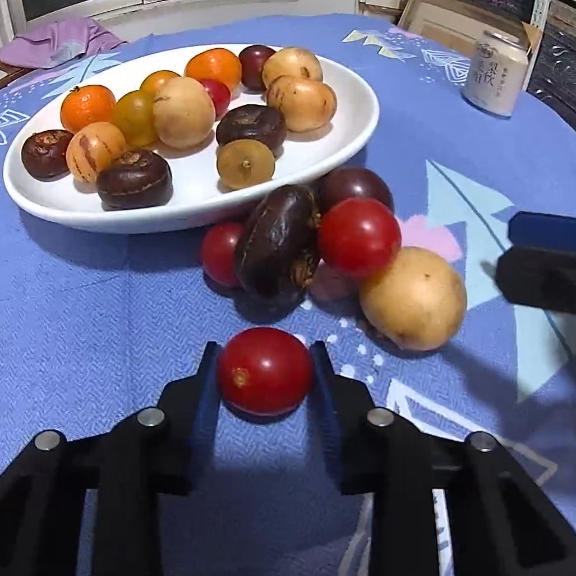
**Does the width of the red cherry tomato at pixel (264, 368) exceed 1.4 cm? Reply YES or NO.**
YES

**please estimate depth for the white plate at pixel (127, 77)
A rough figure will do.**
27 cm, roughly.

**How far away from the viewer does the red cherry tomato at pixel (264, 368) sit? A rough figure will do.**
It's 10 cm away.

